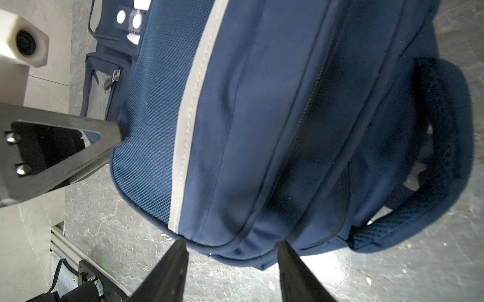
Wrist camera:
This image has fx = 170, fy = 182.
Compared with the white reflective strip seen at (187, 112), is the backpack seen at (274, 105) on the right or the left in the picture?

Right.

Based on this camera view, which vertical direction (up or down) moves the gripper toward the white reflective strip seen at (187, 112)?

Up.

